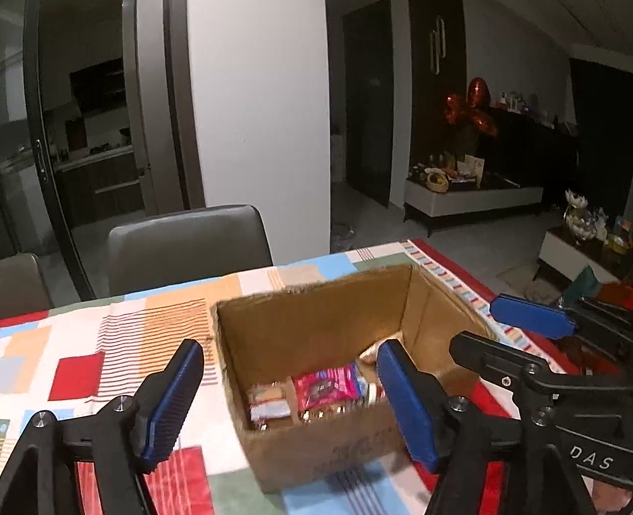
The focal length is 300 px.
1. am i right that the spot at pixel 165,226 is further from camera than the spot at pixel 259,62
A. No B. Yes
A
2. Can you tell me which is farther away, the spot at pixel 221,202 or the spot at pixel 498,163?
A. the spot at pixel 498,163 B. the spot at pixel 221,202
A
3. Note to self: check how much farther the spot at pixel 102,146 is from the camera than the spot at pixel 101,297.
A. 1.9 ft B. 10.1 ft C. 5.8 ft D. 3.3 ft
D
4. What's the depth of the spot at pixel 345,97 in this frame?
A. 19.8 ft B. 3.0 ft C. 10.6 ft D. 5.6 ft
C
5. What's the straight distance from the spot at pixel 498,163 over to the spot at pixel 345,97?
A. 6.1 ft B. 9.3 ft C. 4.0 ft D. 14.2 ft
A
